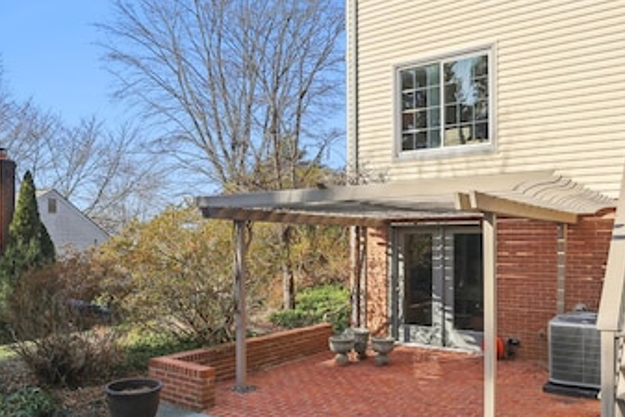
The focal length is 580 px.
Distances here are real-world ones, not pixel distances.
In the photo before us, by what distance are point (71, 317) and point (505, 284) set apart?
6.73 meters

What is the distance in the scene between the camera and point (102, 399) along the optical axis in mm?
6727

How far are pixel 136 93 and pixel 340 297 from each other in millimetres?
9364

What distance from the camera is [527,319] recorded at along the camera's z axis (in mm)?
9338

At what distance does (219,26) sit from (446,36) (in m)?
9.27

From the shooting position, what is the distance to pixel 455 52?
9.99 meters

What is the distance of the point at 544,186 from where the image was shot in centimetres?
673

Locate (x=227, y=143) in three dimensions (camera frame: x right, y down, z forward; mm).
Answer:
(-2632, -1949, 17403)

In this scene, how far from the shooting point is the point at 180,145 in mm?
18116

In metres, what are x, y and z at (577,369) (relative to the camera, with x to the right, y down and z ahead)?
(3.17, 1.96, 7.15)

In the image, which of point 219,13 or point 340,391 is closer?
point 340,391

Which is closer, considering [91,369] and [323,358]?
[91,369]

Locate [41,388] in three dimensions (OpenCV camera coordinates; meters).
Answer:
(-3.50, 2.32, 7.10)

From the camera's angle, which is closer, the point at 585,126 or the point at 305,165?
the point at 585,126

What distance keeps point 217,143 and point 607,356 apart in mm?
14289

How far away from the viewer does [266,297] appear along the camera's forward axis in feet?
41.9

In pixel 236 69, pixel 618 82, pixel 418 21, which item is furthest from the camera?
pixel 236 69

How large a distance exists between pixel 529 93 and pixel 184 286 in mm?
6153

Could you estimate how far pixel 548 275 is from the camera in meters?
9.24

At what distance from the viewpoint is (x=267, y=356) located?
8672 millimetres

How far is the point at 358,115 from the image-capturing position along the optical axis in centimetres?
1096

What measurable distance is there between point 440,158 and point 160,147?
11.0 metres

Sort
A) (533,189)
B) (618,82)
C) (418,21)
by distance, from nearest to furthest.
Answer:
(533,189), (618,82), (418,21)
